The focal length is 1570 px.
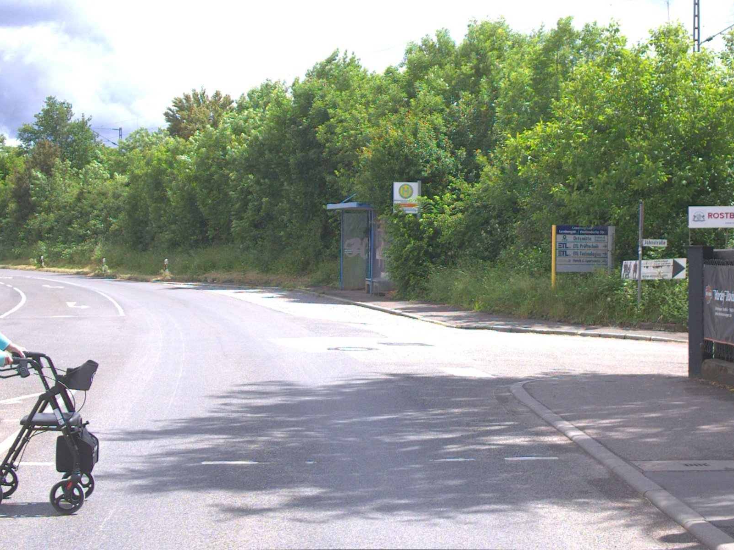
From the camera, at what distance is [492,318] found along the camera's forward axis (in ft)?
117

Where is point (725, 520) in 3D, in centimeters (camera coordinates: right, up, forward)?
(192, -131, 841)

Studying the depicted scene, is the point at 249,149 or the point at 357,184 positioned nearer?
the point at 357,184

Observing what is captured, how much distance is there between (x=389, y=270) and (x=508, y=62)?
8.25 metres

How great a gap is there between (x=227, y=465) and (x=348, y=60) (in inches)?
2097

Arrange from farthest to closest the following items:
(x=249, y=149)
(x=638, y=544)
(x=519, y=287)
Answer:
(x=249, y=149) > (x=519, y=287) > (x=638, y=544)

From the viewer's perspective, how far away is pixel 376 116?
180 ft

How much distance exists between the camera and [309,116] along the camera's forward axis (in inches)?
2438

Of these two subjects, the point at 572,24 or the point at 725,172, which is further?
the point at 572,24

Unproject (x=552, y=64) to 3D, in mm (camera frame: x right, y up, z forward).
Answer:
(4832, 5456, 40960)

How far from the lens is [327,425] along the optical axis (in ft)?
44.2

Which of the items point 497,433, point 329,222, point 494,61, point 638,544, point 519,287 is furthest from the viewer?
point 329,222

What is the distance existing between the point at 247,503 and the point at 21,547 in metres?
1.71

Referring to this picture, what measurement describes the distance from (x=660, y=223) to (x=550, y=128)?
3.45 metres

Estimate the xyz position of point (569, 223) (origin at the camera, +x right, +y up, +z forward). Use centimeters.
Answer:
(476, 121, 3688)

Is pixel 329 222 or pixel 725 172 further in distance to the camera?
pixel 329 222

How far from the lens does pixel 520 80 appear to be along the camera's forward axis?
41.6 metres

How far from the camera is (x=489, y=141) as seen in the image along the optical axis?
154 feet

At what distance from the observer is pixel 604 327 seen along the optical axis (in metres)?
32.9

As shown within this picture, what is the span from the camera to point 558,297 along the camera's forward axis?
118ft

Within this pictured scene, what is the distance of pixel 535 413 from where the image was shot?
1404cm

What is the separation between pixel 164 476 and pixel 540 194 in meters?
32.1

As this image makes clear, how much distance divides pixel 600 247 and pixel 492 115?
11971 millimetres
